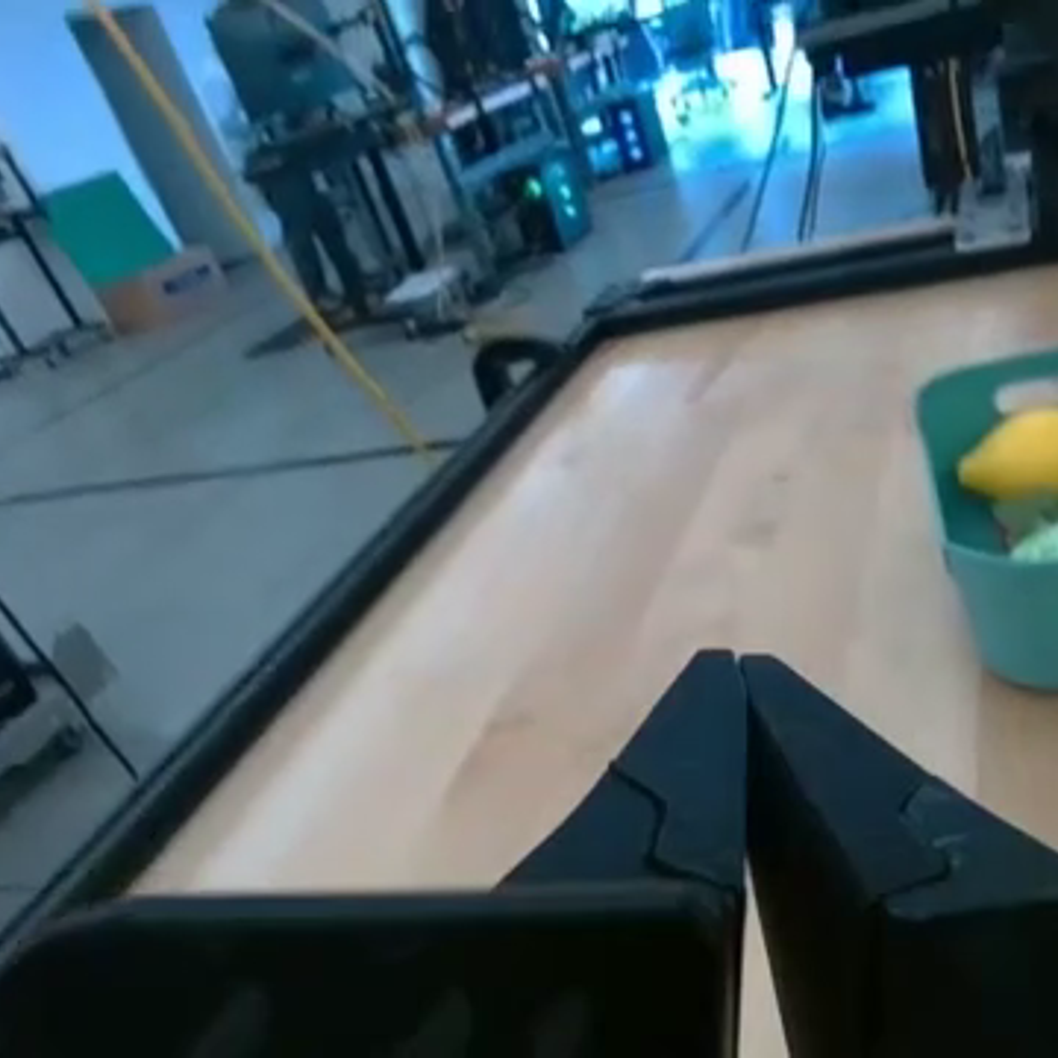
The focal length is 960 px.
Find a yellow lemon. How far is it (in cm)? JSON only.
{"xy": [1047, 454], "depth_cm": 37.1}
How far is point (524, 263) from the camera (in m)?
4.207
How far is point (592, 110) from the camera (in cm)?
461.6
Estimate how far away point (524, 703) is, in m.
0.386
